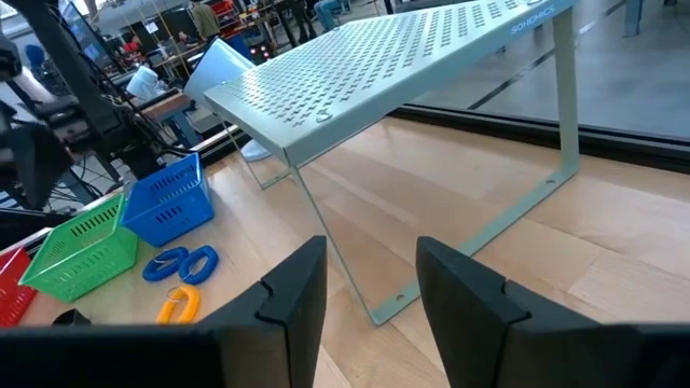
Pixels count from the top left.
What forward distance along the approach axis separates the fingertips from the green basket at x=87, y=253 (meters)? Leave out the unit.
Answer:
0.268
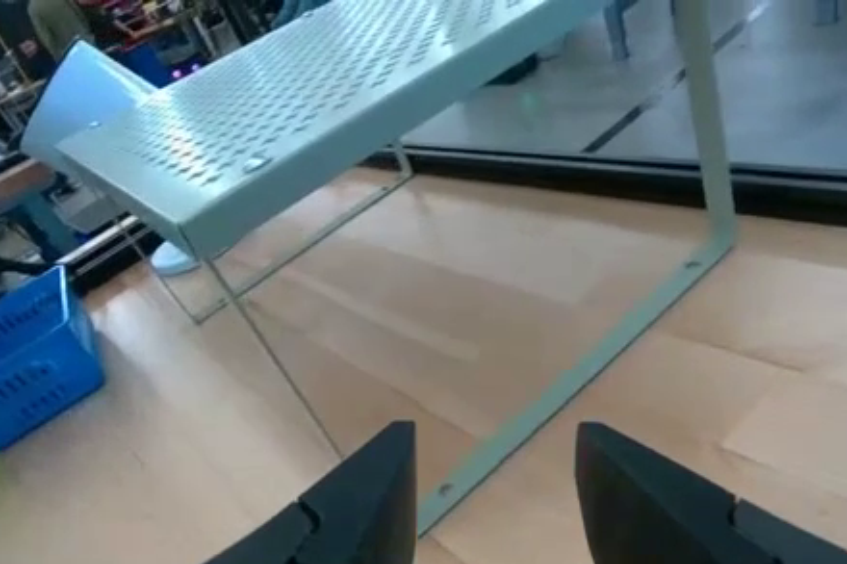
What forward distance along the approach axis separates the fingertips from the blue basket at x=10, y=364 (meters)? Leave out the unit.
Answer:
0.288
